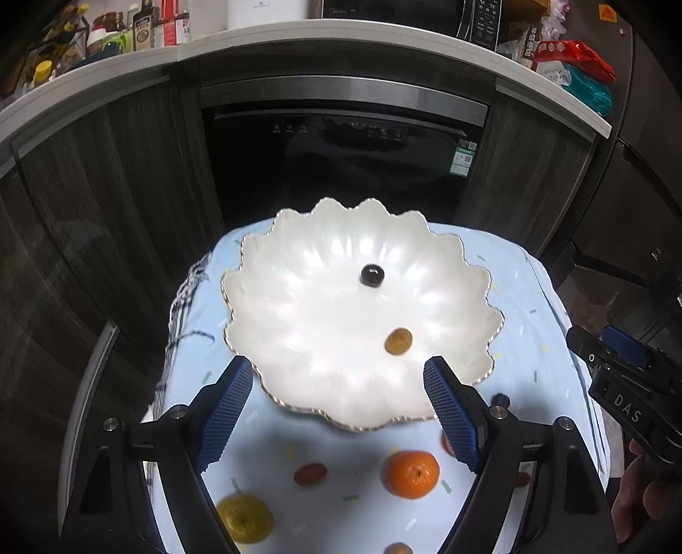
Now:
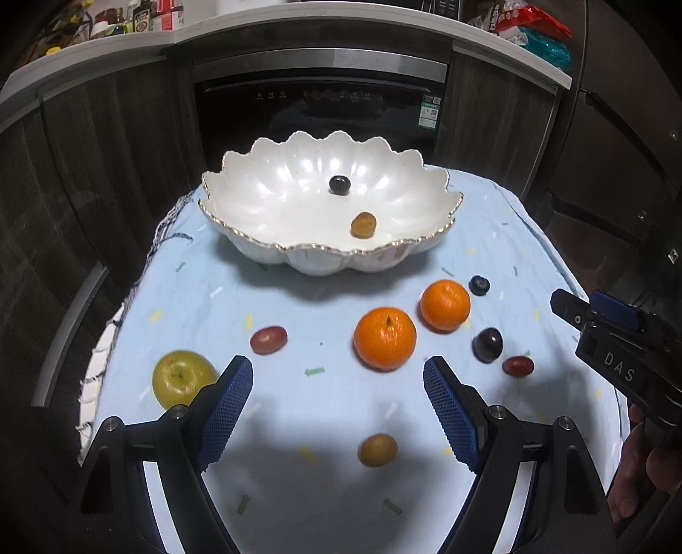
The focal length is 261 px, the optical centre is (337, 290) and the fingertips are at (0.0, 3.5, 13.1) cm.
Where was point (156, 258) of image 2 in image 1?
[177, 361]
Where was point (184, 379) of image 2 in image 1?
[246, 524]
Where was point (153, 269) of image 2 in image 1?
[176, 378]
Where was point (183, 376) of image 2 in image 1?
[245, 522]
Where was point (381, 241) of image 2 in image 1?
[415, 359]
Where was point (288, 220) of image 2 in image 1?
[318, 325]
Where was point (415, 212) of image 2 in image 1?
[451, 316]
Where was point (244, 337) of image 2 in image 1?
[286, 466]
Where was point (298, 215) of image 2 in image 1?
[328, 318]
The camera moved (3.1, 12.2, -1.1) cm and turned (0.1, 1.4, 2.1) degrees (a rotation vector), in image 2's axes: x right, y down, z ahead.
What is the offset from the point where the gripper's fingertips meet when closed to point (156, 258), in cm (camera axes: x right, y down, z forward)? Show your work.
Same point in image 1: (177, 361)
Lens distortion: too large to triangulate
Depth by eye ≈ 24.5 cm
Right of the camera ≈ -20.8 cm
Down from the camera ≈ -3.7 cm
From the fingertips = (right, down, depth) - fingertips = (-20.8, -3.7, 24.5) - (0.0, 3.5, 13.1) = (-20.8, -7.2, 11.4) cm
Between the fingers? no
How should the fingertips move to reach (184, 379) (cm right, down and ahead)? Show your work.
Same point in image 1: (246, 524)
Lens distortion: too large to triangulate
Depth by eye ≈ 13.5 cm
Right of the camera ≈ -9.5 cm
Down from the camera ≈ 5.5 cm
From the fingertips = (right, down, depth) - fingertips = (-9.5, 5.5, 13.5) - (0.0, 3.5, 13.1) = (-9.5, 2.0, 0.4) cm
Between the fingers? no
